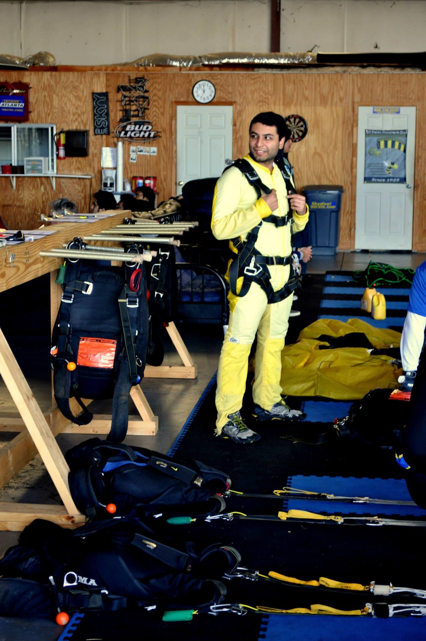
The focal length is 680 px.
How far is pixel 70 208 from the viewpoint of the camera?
6.68 metres

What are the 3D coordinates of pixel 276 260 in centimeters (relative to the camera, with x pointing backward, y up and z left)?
(-381, 34, -36)

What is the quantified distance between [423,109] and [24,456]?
1053cm

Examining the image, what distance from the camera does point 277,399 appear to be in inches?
165

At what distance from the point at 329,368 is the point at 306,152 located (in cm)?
820

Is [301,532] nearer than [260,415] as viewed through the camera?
Yes

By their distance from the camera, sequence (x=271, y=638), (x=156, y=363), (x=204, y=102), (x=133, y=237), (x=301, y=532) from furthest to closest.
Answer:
(x=204, y=102), (x=156, y=363), (x=133, y=237), (x=301, y=532), (x=271, y=638)

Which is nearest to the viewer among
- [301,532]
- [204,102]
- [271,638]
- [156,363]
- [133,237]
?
[271,638]

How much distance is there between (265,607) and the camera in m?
2.34

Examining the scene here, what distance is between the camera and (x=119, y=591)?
2352 millimetres

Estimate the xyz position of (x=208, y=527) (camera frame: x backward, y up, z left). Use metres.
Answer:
(-2.88, -0.87, 0.02)

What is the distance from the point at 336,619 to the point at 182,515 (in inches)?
34.0

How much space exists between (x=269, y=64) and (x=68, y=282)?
31.6 ft

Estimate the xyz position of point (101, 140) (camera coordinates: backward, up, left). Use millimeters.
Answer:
(-12250, 3225, 1990)

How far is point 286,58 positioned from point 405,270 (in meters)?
4.86

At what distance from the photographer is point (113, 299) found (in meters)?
3.25

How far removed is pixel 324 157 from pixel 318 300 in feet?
16.7

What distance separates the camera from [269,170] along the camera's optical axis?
3.80 m

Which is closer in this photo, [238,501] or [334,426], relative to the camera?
[238,501]

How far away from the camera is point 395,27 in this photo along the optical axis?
1271 cm

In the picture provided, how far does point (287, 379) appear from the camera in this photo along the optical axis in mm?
4734

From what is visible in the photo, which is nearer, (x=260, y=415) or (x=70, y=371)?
(x=70, y=371)

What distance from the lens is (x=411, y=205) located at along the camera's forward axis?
1217 cm
